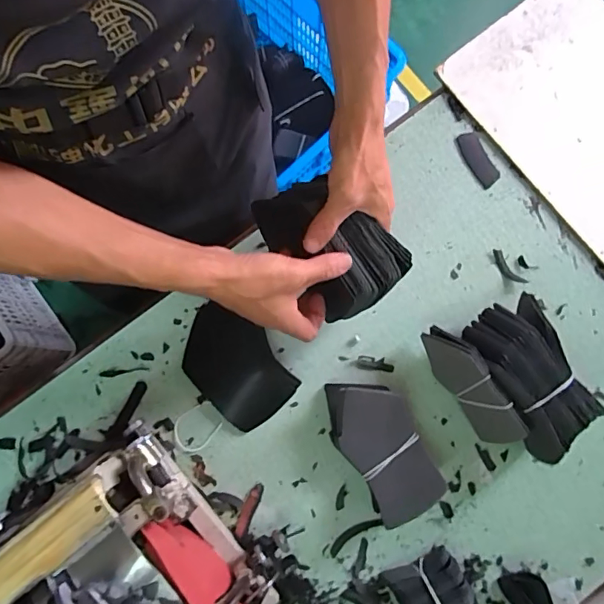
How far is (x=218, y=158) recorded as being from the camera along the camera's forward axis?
51.3 centimetres

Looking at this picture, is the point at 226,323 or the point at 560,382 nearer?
the point at 560,382

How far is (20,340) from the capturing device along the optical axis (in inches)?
40.84

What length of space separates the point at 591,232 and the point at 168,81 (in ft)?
1.567

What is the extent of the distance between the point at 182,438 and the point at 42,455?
15.0cm

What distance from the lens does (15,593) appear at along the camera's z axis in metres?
0.379

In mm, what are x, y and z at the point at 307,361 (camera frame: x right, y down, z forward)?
(6, 67, 545)

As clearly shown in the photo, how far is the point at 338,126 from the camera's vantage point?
42.3cm

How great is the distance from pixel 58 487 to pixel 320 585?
0.299 m

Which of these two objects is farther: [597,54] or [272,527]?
[597,54]

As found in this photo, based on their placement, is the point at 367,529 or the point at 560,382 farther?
the point at 367,529

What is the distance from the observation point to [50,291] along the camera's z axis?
1.272m

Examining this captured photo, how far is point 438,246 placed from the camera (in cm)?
56.2

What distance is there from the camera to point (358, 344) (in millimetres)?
545

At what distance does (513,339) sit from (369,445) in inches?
7.03

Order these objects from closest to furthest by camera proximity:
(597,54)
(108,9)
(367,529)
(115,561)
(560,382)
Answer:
(108,9)
(115,561)
(560,382)
(367,529)
(597,54)

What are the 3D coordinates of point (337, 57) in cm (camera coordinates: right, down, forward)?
(3.0, -20.6, 41.0)

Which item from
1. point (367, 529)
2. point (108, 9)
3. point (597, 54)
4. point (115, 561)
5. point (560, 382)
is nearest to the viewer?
point (108, 9)

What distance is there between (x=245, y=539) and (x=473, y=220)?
43.7cm

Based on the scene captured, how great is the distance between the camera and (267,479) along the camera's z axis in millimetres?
526

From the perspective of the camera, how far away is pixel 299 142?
1238mm

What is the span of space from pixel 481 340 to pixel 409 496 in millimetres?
172

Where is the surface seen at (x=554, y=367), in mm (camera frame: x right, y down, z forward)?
(244, 64, 469)
